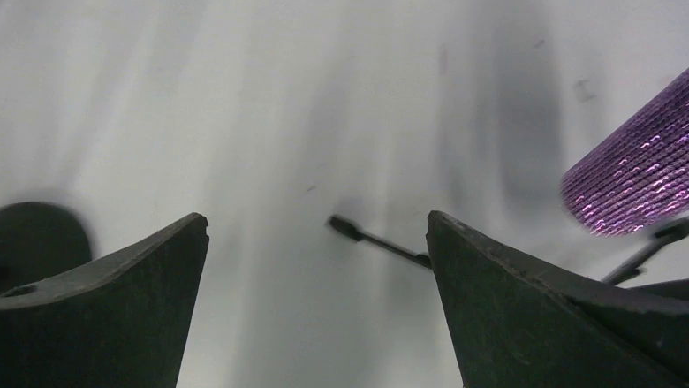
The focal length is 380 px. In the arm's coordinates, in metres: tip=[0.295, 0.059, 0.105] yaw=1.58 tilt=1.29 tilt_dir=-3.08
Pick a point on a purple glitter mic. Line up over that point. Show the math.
Purple glitter mic: pixel (624, 186)
Where the gripper would land: (339, 263)
Gap right in the picture: about 0.115 m
Gap up in the picture: about 0.010 m
Picture right, in the arm's axes = (cos(yaw), sin(yaw)) = (cos(1.58), sin(1.58)) = (-0.009, 1.000)
Picture up, in the arm's axes = (-sin(yaw), cos(yaw)) = (-1.000, -0.009)
Move = gap right * picture right + gap up * picture up = 0.115 * (-0.009, 1.000) + 0.010 * (-1.000, -0.009) = (-0.011, 0.115) m
Target = tip + move = (0.295, 0.059) + (-0.011, 0.115) = (0.284, 0.174) m
Length of the move = sqrt((-0.011)^2 + 0.115^2) = 0.116 m
Lined up to begin with (within 0.02 m)? 0.116 >= 0.02, so no
